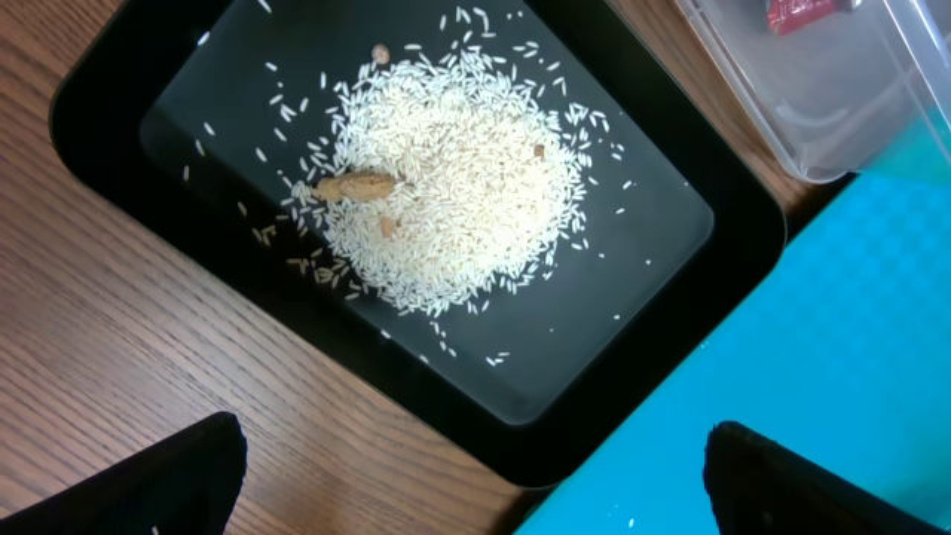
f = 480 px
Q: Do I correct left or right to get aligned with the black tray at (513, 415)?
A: right
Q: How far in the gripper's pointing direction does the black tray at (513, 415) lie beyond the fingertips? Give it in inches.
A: 5.5
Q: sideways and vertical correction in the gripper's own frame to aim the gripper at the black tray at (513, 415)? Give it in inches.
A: right by 0.8; down by 4.9
